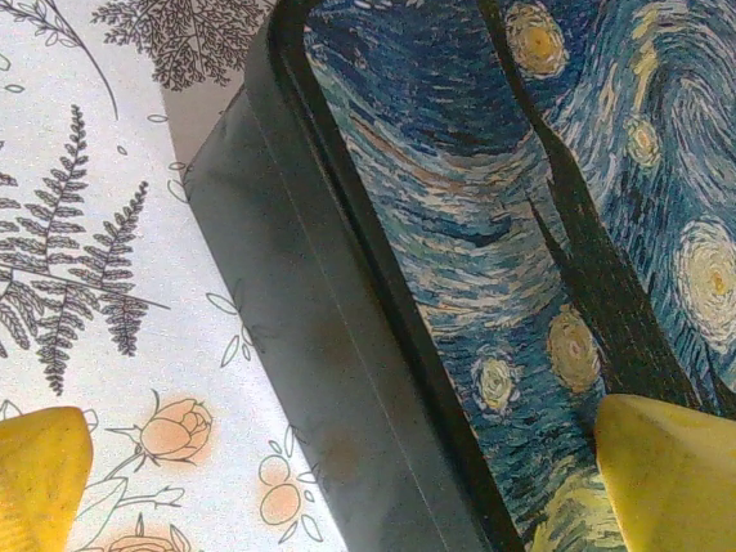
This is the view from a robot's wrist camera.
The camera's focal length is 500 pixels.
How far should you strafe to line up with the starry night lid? Right 0.037m.
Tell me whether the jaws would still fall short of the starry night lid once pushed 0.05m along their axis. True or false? False.
